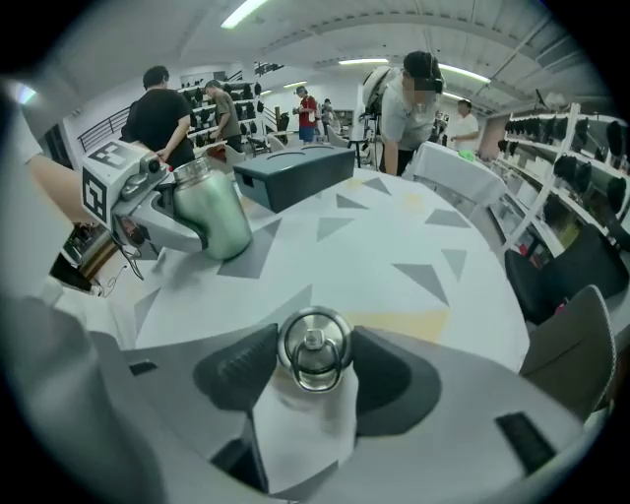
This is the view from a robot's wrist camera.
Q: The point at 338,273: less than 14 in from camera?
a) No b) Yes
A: b) Yes
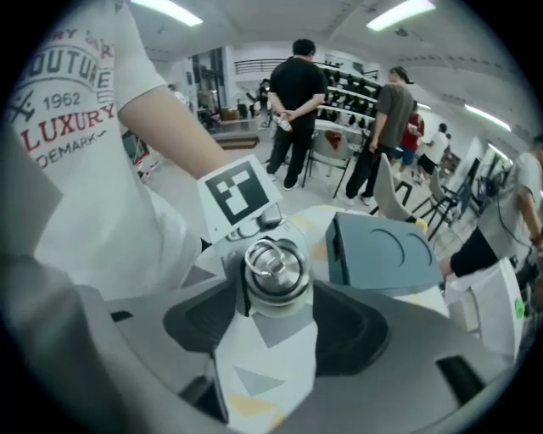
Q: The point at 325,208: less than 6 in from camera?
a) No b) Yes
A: a) No
